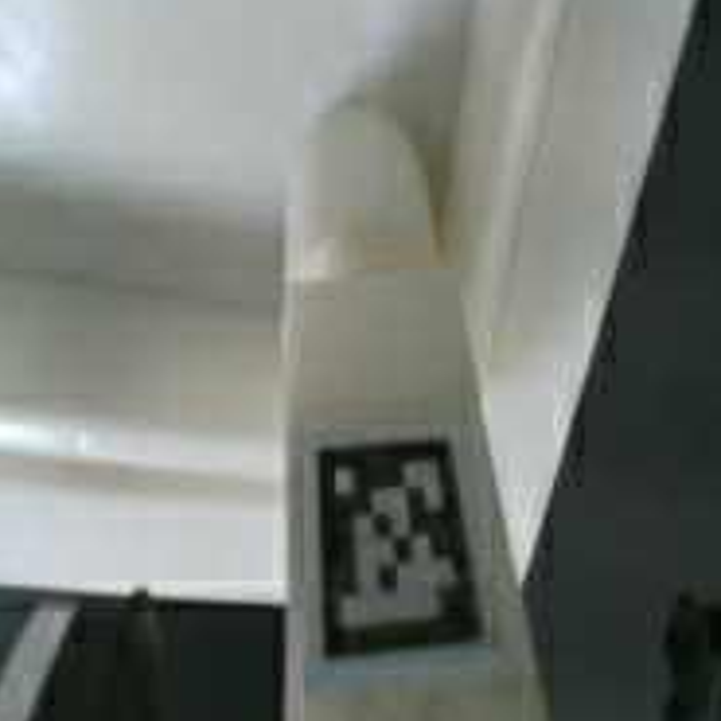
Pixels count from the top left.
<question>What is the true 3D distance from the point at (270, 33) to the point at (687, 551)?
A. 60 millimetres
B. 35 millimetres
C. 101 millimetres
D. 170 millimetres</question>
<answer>D</answer>
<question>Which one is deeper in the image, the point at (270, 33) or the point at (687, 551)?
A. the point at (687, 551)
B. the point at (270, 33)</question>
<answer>A</answer>
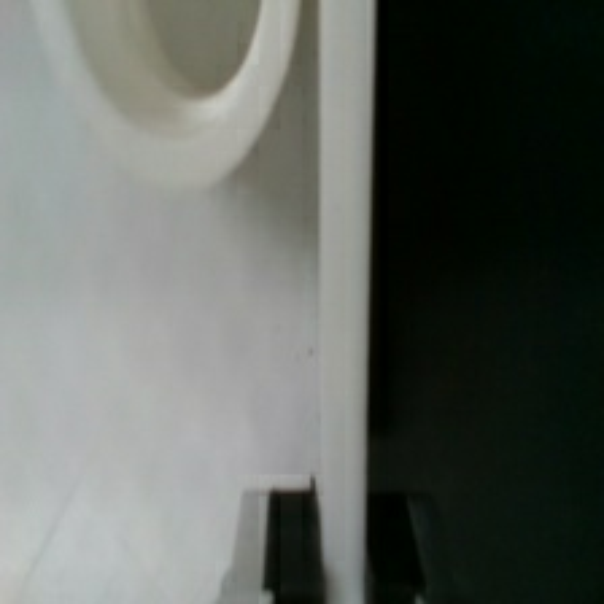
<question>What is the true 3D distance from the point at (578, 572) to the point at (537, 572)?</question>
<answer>10 millimetres.</answer>
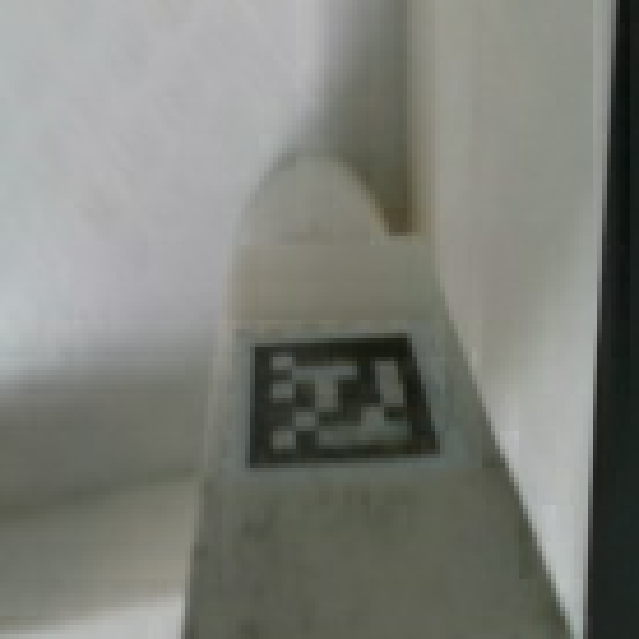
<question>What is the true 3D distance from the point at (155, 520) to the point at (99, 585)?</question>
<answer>14 millimetres.</answer>
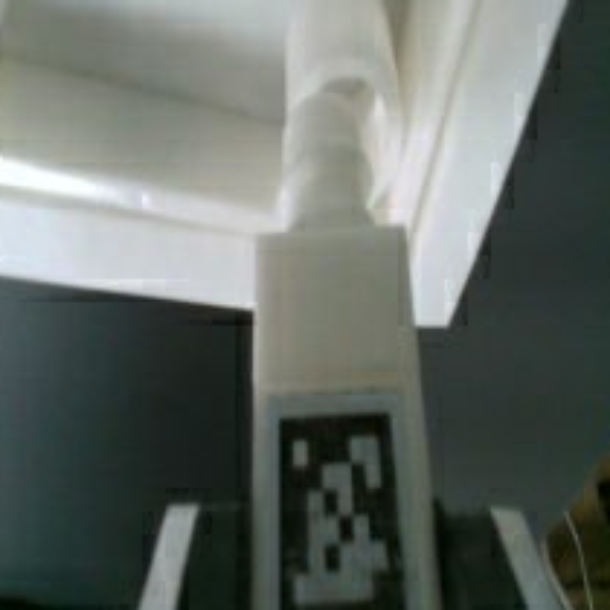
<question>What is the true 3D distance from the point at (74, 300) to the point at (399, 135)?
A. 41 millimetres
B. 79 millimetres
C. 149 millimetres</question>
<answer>C</answer>
